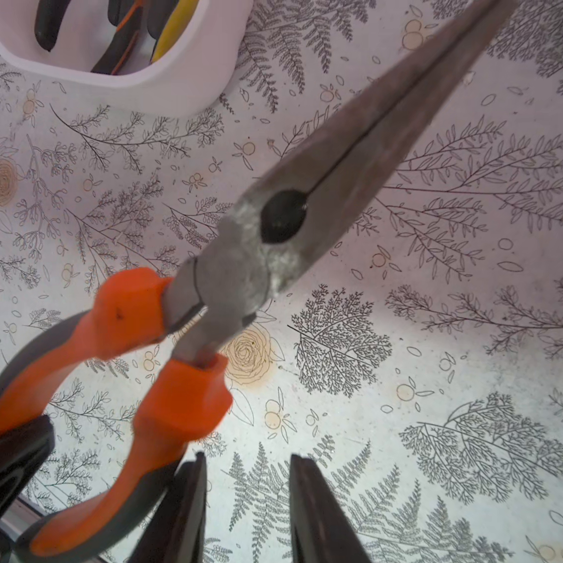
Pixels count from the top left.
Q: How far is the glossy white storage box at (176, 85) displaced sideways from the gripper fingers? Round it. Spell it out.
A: Left by four centimetres.
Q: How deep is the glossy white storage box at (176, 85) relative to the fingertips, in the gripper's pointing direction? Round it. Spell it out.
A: Sixteen centimetres.
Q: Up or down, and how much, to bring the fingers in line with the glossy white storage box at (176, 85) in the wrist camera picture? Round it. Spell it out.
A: Up by ten centimetres.
